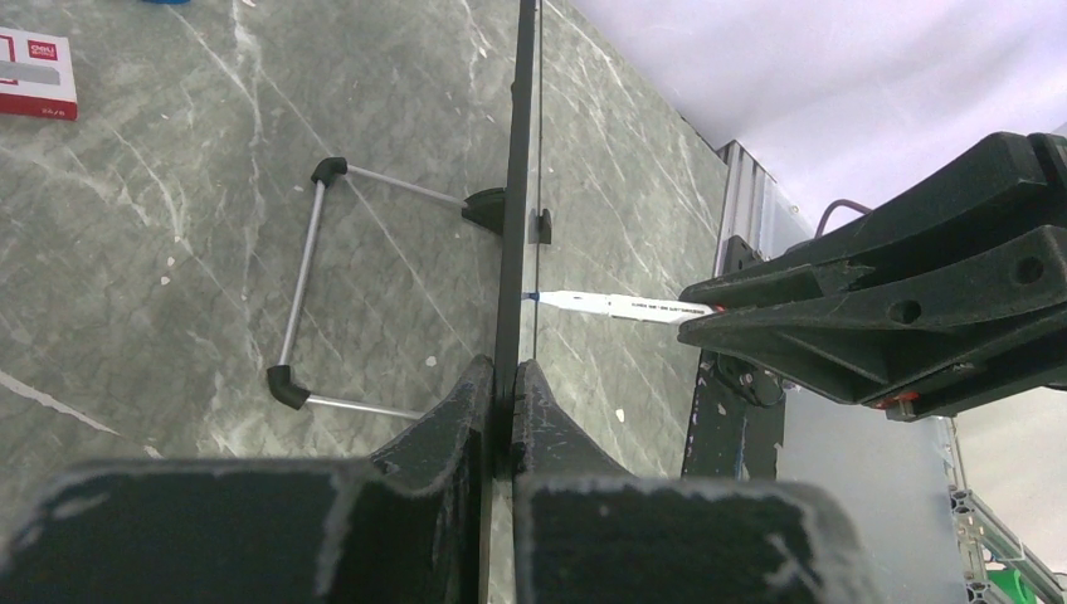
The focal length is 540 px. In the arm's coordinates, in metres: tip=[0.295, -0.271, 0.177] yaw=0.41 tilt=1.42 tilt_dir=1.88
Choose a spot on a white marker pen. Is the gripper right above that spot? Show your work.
White marker pen: pixel (624, 307)
Where the gripper would land: (324, 472)
Error right in the picture ≈ 0.068 m
Error up in the picture ≈ 0.050 m
Picture right, in the arm's axes = (cos(yaw), sin(yaw)) = (cos(0.41), sin(0.41)) = (0.917, 0.399)
Picture up, in the arm's axes = (-sin(yaw), cos(yaw)) = (-0.399, 0.917)
Move = error right × picture right + error up × picture up = 0.068 × (0.917, 0.399) + 0.050 × (-0.399, 0.917) = (0.042, 0.073) m
New position = tip + move = (0.295, -0.271) + (0.042, 0.073) = (0.337, -0.198) m
Length of the move = √(0.042² + 0.073²) = 0.084 m
Lined up (within 0.02 m)? 0.084 ≥ 0.02, so no
